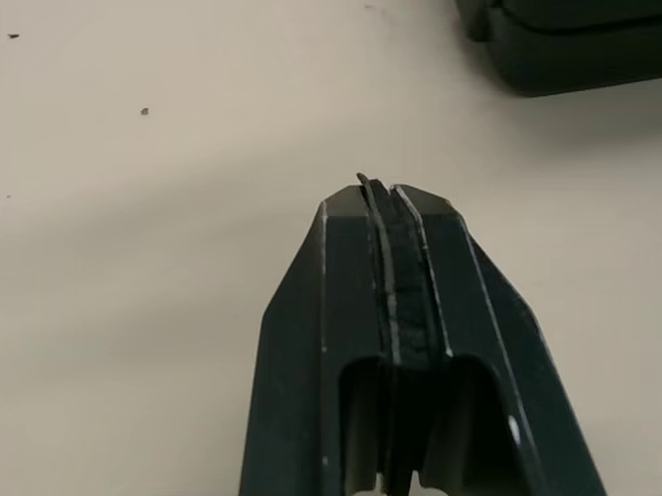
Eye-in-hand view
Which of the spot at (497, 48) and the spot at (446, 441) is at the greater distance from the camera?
spot at (497, 48)
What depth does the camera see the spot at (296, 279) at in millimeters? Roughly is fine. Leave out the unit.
67
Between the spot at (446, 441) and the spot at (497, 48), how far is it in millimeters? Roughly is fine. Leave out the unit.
129
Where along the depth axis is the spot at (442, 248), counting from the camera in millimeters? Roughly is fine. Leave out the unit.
67
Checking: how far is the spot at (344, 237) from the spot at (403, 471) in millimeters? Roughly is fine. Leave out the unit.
31
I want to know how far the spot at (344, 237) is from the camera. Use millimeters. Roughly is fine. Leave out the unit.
69
